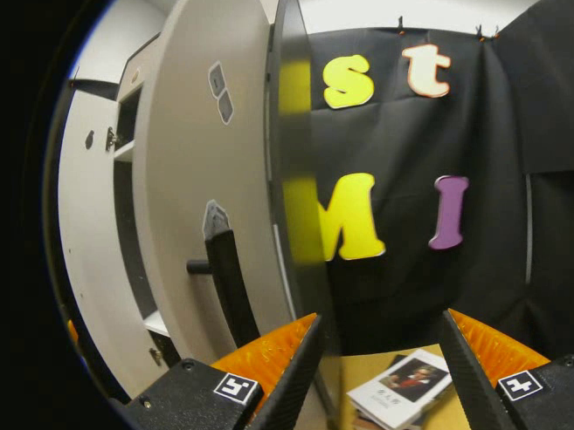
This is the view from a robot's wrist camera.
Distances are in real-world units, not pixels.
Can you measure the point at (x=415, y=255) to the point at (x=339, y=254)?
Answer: about 254 mm
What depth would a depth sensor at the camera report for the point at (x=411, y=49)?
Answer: about 697 mm
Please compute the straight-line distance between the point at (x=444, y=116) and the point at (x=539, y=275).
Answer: about 764 mm
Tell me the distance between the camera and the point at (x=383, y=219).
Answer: about 798 mm
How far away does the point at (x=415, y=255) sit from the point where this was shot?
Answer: about 788 mm
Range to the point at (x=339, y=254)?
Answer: about 845 mm
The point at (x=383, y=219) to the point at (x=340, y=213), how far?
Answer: about 138 mm
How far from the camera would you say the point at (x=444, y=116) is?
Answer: about 710 mm
